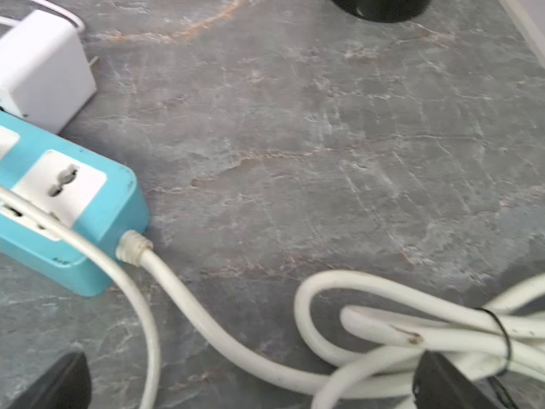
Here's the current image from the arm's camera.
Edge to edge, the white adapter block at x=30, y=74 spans 2.1in.
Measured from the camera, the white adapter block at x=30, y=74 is 7.5in away.
